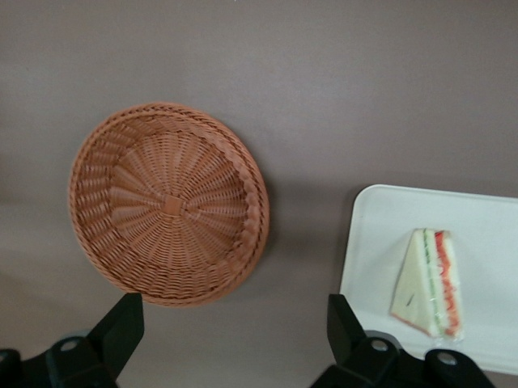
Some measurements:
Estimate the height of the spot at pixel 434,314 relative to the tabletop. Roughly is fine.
roughly 9 cm
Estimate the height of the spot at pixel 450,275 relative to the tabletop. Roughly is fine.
roughly 5 cm
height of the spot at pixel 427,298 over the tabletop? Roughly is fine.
roughly 8 cm
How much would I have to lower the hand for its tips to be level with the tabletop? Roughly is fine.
roughly 31 cm
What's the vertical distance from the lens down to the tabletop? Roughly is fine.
roughly 46 cm
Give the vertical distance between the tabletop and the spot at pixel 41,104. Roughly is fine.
roughly 0 cm
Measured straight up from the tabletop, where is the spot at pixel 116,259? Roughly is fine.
roughly 3 cm
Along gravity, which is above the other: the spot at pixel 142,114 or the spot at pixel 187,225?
the spot at pixel 142,114
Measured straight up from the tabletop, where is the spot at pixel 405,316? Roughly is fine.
roughly 5 cm
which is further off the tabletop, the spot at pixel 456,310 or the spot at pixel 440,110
the spot at pixel 456,310
